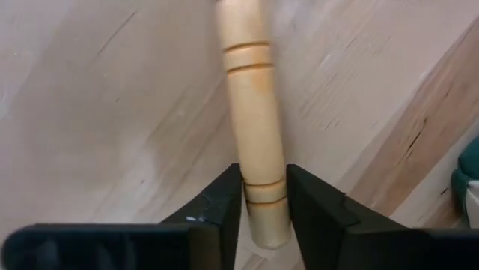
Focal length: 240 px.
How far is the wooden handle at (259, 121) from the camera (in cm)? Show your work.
Real size ≈ 1.6 cm
Opposite edges: (233, 126), (278, 119)
Apparent size = √((278 - 233)² + (126 - 119)²) = 46 px
Distance = focal length × real size / apparent size = 240 × 1.6 / 46 = 8.3 cm
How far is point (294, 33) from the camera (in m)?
0.100
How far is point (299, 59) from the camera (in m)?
0.104
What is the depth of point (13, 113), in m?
0.088
